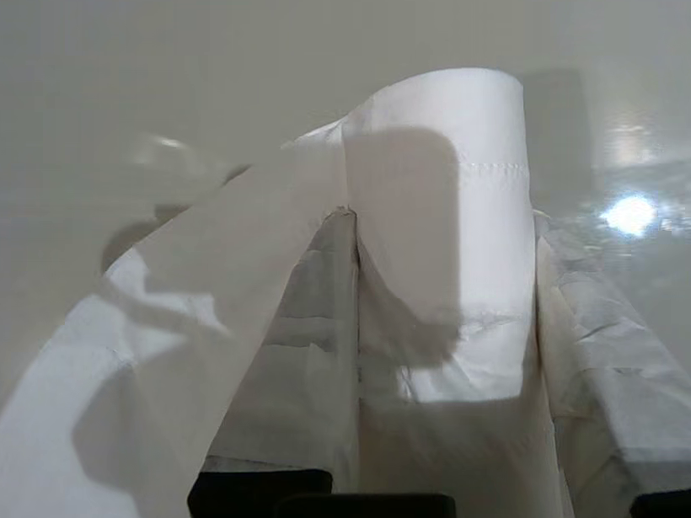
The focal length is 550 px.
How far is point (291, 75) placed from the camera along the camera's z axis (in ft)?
0.532

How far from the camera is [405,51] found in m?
0.155

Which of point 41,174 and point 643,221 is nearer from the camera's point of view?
point 643,221

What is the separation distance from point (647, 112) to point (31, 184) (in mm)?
186

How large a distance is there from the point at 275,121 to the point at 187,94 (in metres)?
0.029

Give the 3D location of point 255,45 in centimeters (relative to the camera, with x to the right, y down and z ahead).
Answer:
(-2.6, -6.3, 16.4)

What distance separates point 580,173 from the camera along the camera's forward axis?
14.6 cm

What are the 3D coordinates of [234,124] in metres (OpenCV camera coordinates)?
(-0.033, -0.040, 0.167)

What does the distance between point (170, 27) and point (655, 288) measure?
0.160 m

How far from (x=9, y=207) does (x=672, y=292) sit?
20.2 centimetres

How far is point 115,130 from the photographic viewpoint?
0.574ft

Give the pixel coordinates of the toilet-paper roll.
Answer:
(442, 226)

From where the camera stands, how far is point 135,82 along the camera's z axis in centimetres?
17.3

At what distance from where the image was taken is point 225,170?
16.8 centimetres

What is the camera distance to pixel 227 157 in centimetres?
16.7

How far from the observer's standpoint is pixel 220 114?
16.8cm
